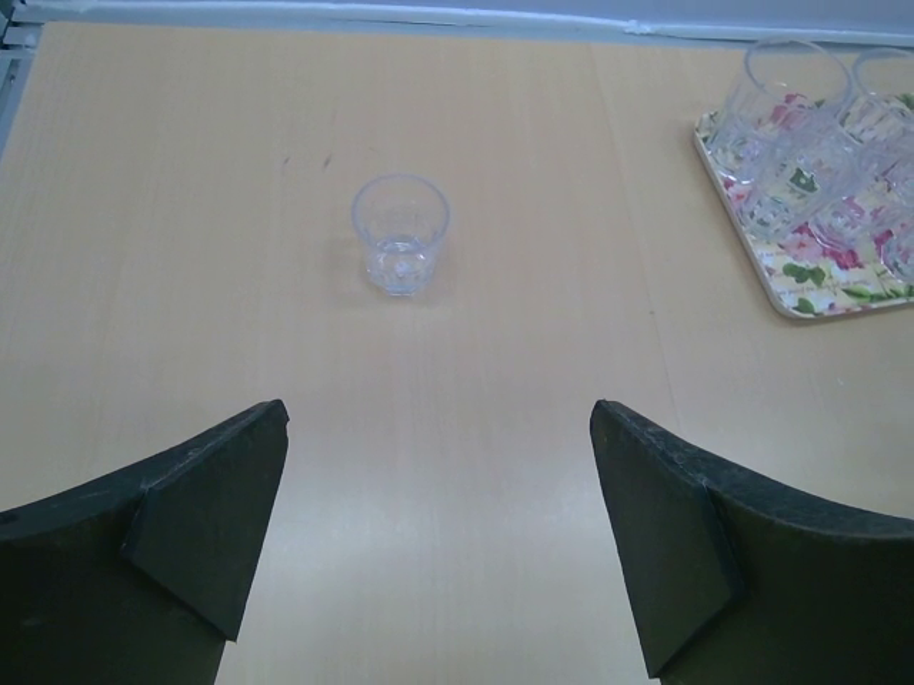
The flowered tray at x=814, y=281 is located 43.4 cm from the end effector's fingertips.
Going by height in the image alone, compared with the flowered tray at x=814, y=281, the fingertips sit lower.
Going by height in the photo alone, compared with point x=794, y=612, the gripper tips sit higher.
